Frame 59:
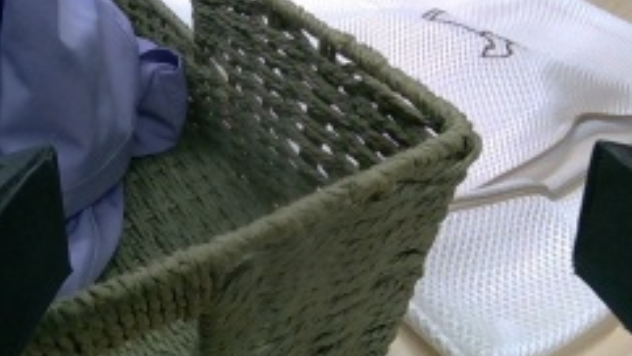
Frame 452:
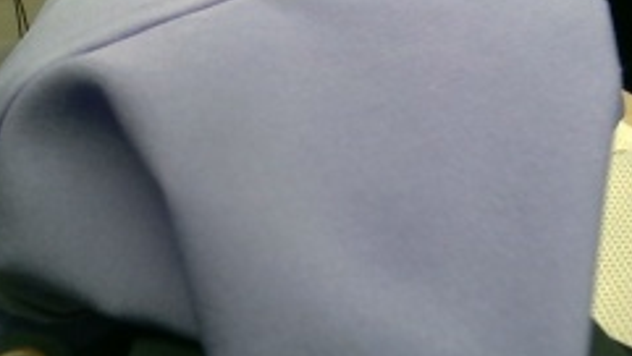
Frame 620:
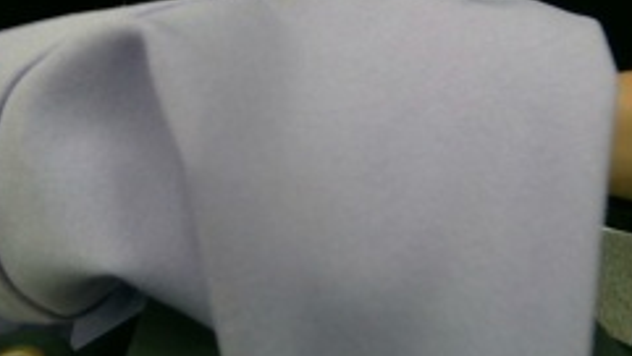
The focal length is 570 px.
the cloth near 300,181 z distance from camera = 63 millimetres
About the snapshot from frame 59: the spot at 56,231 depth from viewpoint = 89 millimetres
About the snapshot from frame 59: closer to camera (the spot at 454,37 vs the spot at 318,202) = The spot at 318,202
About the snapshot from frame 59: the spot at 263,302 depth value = 147 millimetres
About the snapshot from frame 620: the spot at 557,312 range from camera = 62 millimetres
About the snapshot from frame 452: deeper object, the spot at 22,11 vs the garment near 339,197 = The spot at 22,11
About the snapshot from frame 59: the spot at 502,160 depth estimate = 329 millimetres
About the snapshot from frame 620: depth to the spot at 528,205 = 63 millimetres
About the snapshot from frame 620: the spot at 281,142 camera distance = 64 millimetres
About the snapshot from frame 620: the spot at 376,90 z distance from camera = 66 millimetres
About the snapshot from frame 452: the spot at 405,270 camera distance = 62 millimetres
